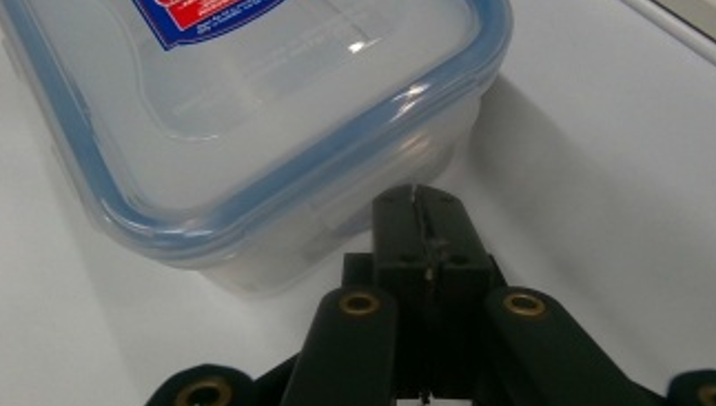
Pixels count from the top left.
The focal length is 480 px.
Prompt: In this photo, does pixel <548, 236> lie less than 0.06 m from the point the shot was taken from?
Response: No.

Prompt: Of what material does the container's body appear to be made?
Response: The container's body appears to be made of translucent plastic.

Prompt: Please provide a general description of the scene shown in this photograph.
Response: A black gripper with its jaws closed extends from the bottom of the view over a white surface. In front of it sits a translucent container with a blue-edged lid and a red, white and blue label. A shadow falls on the surface to the right of the container.

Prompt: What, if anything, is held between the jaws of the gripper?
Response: Nothing; the jaws are closed.

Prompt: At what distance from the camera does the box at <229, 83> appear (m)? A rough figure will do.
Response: 0.10 m.

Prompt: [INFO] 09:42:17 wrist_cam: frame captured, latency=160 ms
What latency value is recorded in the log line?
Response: 160 ms

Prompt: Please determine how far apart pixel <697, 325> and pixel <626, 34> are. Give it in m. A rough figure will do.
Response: 0.09 m.

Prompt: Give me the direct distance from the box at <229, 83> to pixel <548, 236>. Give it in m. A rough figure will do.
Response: 0.09 m.

